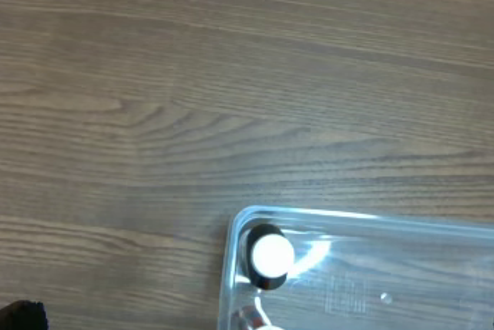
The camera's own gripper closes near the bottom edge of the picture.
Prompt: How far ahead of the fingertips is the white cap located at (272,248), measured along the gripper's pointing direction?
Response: ~7.7 inches.

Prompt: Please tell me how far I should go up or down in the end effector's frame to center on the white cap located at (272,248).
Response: Down: 4.9 inches.

